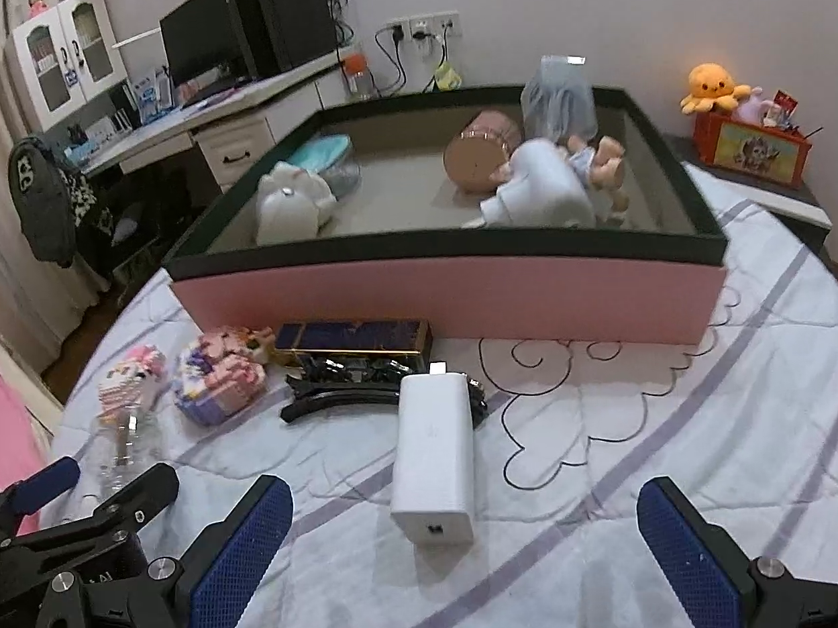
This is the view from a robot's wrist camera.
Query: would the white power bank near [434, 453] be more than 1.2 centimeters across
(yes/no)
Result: yes
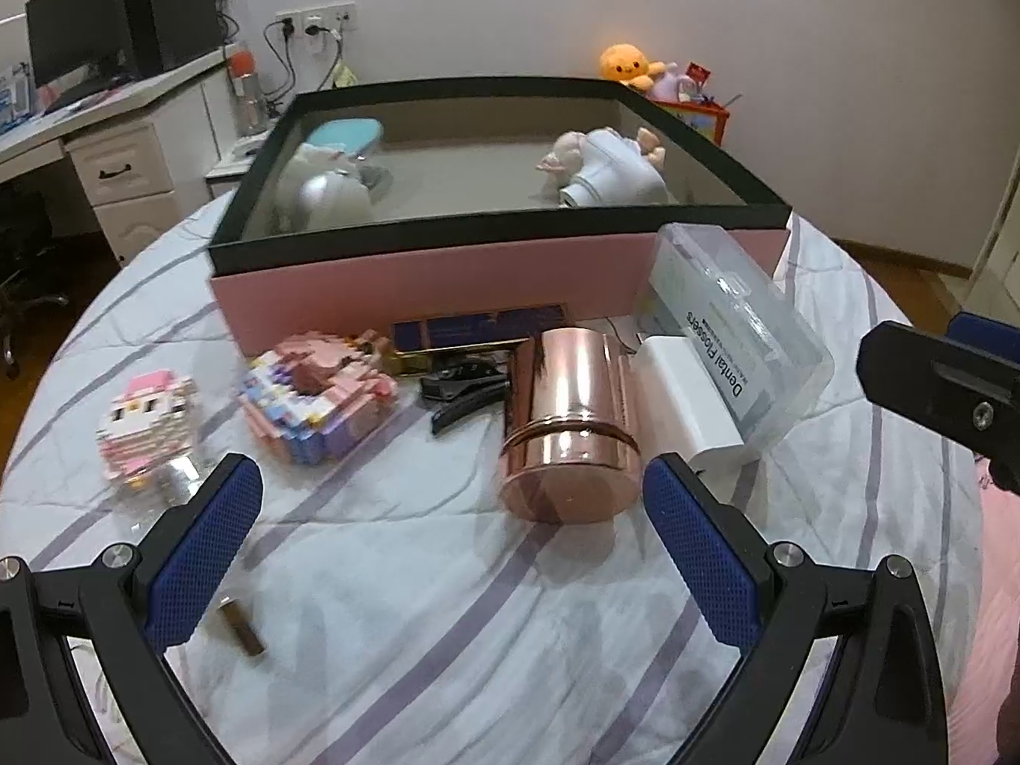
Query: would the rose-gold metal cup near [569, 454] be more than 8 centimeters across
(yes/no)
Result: no
